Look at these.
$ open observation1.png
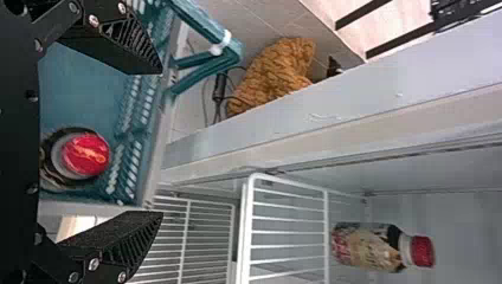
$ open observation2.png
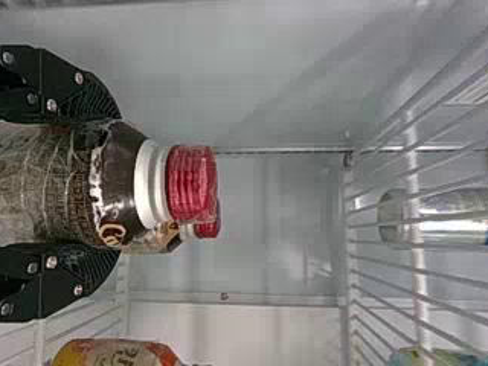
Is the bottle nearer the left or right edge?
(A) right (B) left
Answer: B
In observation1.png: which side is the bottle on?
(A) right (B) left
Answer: A
